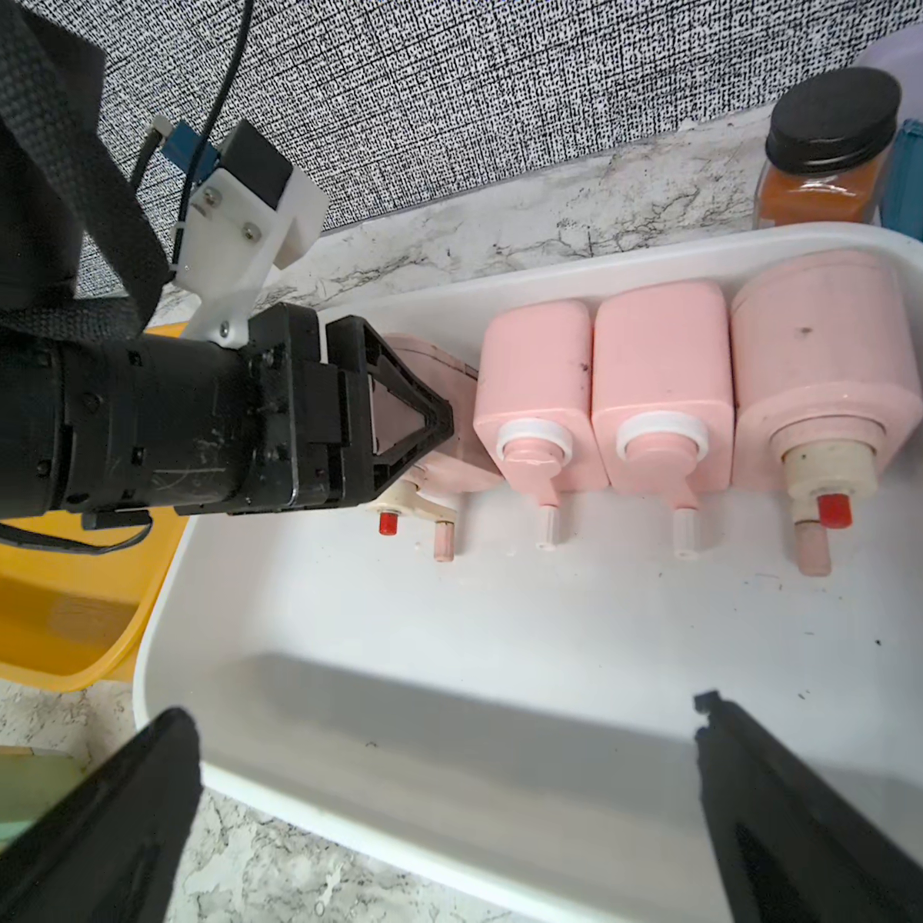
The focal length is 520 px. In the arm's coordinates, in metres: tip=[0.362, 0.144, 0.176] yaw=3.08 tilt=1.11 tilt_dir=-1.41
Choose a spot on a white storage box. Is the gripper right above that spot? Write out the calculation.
White storage box: at (523, 640)
Going straight down, the gripper lands at: (602, 791)
Gap right in the picture ≈ -0.030 m
Gap up in the picture ≈ 0.061 m
Picture right, in the arm's axes = (cos(yaw), sin(yaw)) = (cos(3.08), sin(3.08)) = (-0.998, 0.062)
Picture up, in the arm's axes = (-sin(yaw), cos(yaw)) = (-0.062, -0.998)
Move = gap right · picture right + gap up · picture up = -0.030 · (-0.998, 0.062) + 0.061 · (-0.062, -0.998) = (0.026, -0.063) m
Goal = tip + move = (0.362, 0.144) + (0.026, -0.063) = (0.388, 0.081) m
Distance to move = √(0.026² + (-0.063)²) = 0.068 m
Lined up (within 0.02 m)? 0.068 ≥ 0.02, so no
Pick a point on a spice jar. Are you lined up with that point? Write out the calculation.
Spice jar: at (827, 151)
Going straight down, the gripper lands at: (602, 791)
Gap right in the picture ≈ 0.136 m
Gap up in the picture ≈ 0.194 m
Picture right, in the arm's axes = (cos(yaw), sin(yaw)) = (cos(3.08), sin(3.08)) = (-0.998, 0.062)
Picture up, in the arm's axes = (-sin(yaw), cos(yaw)) = (-0.062, -0.998)
Move = gap right · picture right + gap up · picture up = 0.136 · (-0.998, 0.062) + 0.194 · (-0.062, -0.998) = (-0.148, -0.185) m
Goal = tip + move = (0.362, 0.144) + (-0.148, -0.185) = (0.214, -0.041) m
Distance to move = √((-0.148)² + (-0.185)²) = 0.237 m
Lined up (within 0.02 m)? 0.237 ≥ 0.02, so no
